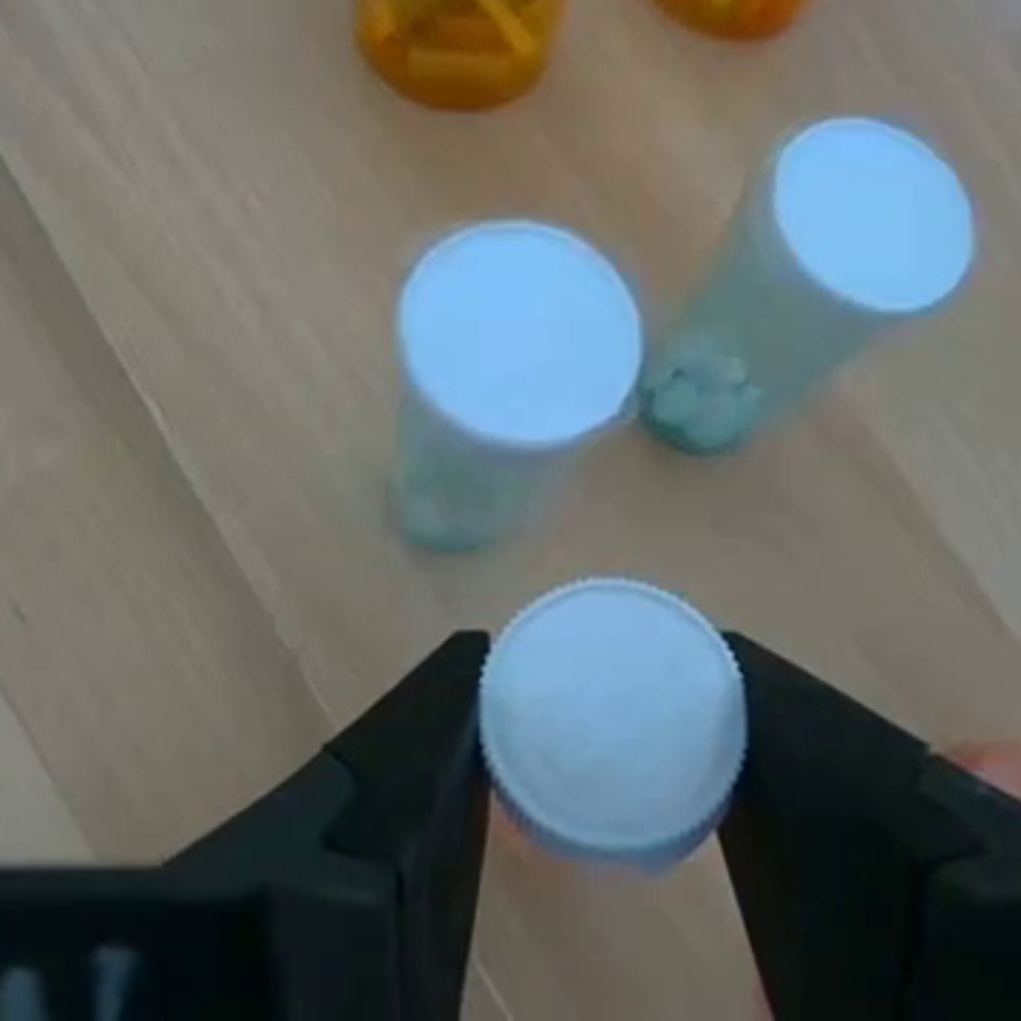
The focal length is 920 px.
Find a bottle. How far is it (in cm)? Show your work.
Position in the image: (458, 52)
Opposite edges: (364, 55), (545, 55)
Size in pixels = 545 - 364 = 181 px
Real size ≈ 3.4 cm
Depth = focal length × real size / size in pixels = 920 × 3.4 / 181 = 17.3 cm
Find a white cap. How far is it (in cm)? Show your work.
Position in the image: (611, 679)
Opposite edges: (612, 579), (612, 860)
Size in pixels = 860 - 579 = 281 px
Real size ≈ 2.6 cm
Depth = focal length × real size / size in pixels = 920 × 2.6 / 281 = 8.5 cm
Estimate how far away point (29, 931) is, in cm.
3.5
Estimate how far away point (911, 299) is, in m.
0.106
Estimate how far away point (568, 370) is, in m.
0.096
